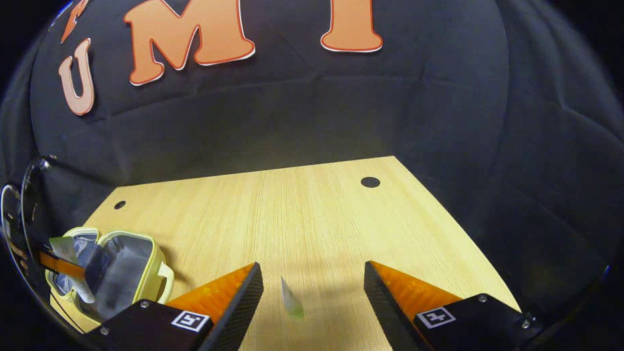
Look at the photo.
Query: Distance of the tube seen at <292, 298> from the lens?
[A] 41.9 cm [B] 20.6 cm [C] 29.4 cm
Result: C
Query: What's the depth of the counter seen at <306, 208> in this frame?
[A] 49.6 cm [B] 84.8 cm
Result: A
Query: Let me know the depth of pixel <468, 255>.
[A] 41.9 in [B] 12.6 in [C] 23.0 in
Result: B
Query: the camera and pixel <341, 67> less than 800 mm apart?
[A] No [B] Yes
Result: B
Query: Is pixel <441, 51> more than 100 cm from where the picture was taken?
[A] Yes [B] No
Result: B
